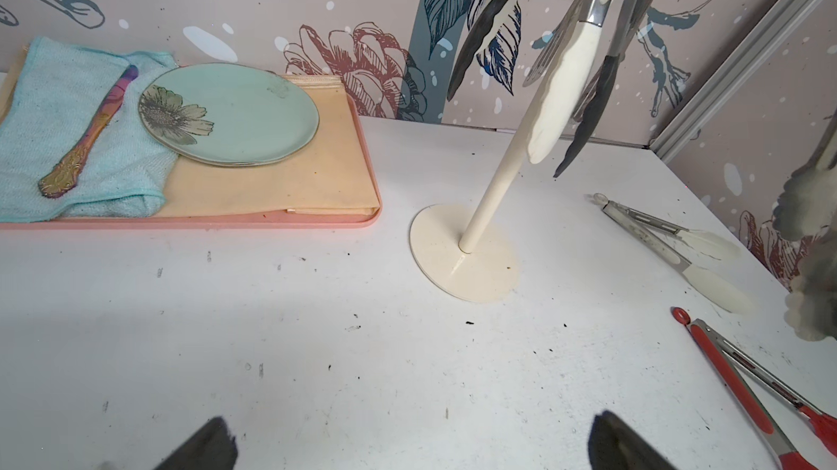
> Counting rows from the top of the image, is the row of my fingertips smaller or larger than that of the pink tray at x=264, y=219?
Larger
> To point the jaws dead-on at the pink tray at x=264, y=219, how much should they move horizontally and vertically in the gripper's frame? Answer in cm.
Left: 14.6 cm, down: 7.1 cm
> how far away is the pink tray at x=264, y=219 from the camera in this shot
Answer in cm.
37.1 cm
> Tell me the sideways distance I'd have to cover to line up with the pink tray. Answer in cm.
Left: 14.6 cm
